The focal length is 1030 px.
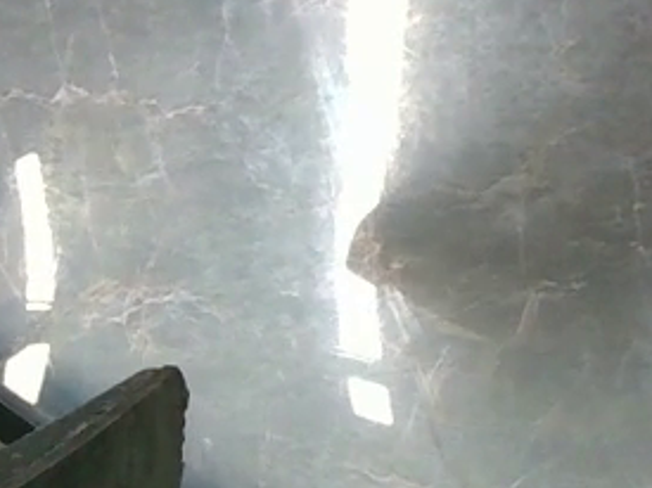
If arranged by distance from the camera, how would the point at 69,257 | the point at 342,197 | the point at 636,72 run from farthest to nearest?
the point at 69,257 → the point at 342,197 → the point at 636,72

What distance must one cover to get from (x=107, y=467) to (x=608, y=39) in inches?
3.72

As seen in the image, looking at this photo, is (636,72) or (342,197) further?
(342,197)

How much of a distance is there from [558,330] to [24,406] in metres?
0.119

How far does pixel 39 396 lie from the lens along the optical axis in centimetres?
22.8

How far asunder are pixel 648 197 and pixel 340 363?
67 millimetres

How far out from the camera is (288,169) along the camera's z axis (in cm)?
18.5

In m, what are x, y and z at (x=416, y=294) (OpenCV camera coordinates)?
(0.017, 0.009, 0.182)

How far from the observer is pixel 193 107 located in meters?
0.189

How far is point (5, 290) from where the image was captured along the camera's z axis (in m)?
0.222

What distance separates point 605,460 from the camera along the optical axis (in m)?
0.176

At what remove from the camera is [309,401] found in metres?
0.199

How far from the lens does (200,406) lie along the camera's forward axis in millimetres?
211

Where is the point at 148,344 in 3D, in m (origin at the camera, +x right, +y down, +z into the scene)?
(-0.034, 0.020, 0.211)

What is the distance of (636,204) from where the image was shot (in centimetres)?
16.0

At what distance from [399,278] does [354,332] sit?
0.015 meters

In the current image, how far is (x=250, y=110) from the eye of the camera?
0.184 m

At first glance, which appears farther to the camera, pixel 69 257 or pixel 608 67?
pixel 69 257

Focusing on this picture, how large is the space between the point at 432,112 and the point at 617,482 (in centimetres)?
7.3

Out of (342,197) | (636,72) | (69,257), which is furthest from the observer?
(69,257)

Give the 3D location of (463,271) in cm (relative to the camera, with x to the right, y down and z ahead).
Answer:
(2.4, 0.5, 17.7)

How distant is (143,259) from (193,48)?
4.4 centimetres
